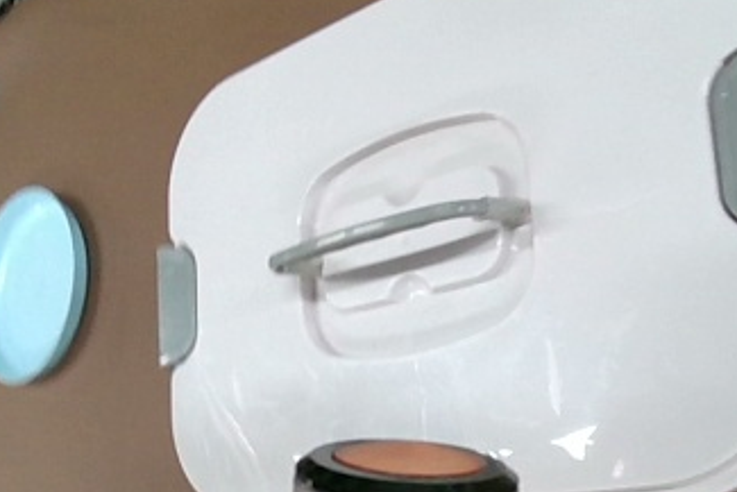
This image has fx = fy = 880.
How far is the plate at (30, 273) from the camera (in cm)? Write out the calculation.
Real span ≈ 18.1 cm
Edges: (16, 383), (44, 190)
Span in the image = √((44 − 16)² + (383 − 190)²) = 195 px
Distance = focal length × real span ÷ span in the image = 880 × 18.1 ÷ 195 = 81.7 cm
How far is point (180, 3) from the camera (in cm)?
73.4
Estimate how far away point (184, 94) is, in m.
0.719
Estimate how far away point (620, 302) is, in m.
0.315
